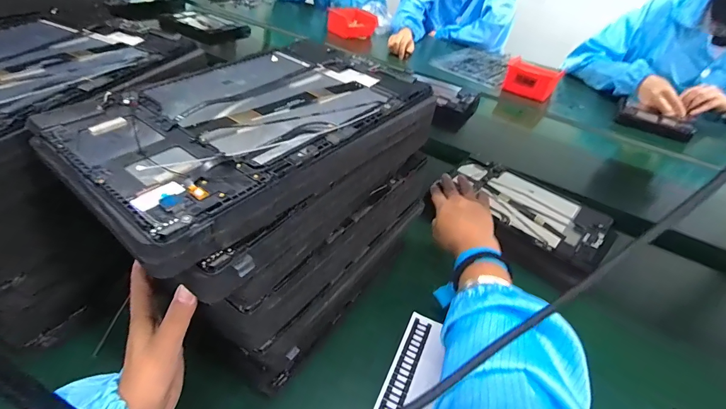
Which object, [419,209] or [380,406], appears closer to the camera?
[380,406]

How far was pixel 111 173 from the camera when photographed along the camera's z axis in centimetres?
19.4

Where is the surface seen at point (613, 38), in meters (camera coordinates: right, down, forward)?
(0.708, -0.467, 1.047)

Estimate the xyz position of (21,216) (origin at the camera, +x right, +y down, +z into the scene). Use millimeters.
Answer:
(-246, 9, 267)

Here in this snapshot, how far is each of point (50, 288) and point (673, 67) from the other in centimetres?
135.3

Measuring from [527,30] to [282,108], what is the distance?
2.536 metres

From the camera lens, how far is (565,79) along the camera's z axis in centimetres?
110.9

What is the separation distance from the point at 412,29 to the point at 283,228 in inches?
46.07

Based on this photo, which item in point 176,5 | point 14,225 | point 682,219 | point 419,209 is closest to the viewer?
point 14,225

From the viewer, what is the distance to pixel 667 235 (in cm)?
81.0

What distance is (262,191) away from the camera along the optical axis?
20.1cm

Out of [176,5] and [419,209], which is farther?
[176,5]

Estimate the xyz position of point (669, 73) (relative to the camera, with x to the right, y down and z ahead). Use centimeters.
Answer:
(82.0, -35.0, 99.2)

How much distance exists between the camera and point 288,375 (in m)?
0.340

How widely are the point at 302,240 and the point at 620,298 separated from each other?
103.1 cm

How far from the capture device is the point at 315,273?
29.3 cm

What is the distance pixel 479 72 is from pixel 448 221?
0.760 m

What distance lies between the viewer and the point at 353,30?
1183 mm

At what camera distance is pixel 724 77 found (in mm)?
951

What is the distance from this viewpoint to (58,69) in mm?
302

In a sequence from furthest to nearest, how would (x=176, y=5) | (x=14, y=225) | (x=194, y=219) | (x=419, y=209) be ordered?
(x=176, y=5)
(x=419, y=209)
(x=14, y=225)
(x=194, y=219)

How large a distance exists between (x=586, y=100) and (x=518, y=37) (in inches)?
62.53

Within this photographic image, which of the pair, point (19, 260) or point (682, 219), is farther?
point (682, 219)
